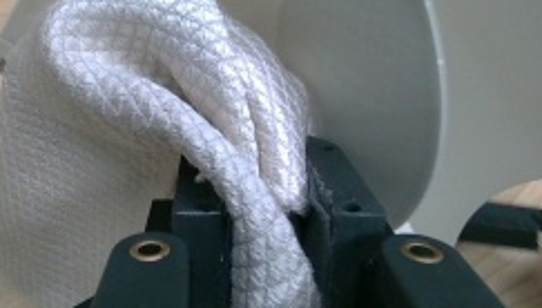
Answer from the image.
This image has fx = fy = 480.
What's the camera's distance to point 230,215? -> Approx. 0.082 m
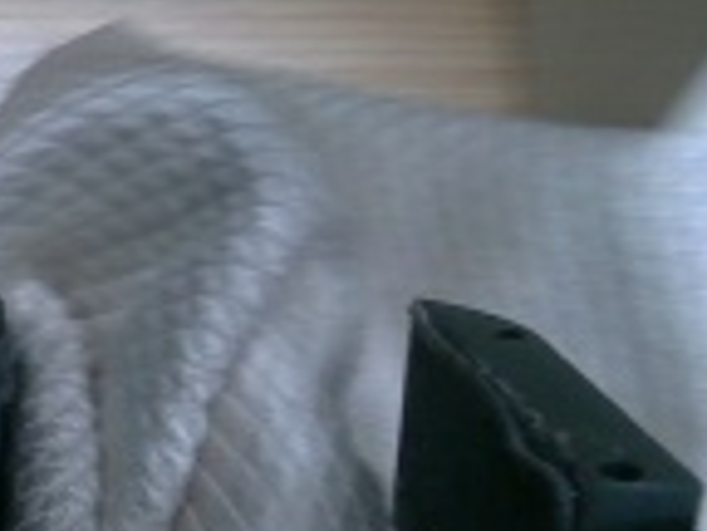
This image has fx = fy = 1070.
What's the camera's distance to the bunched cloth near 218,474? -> Approx. 0.101 m
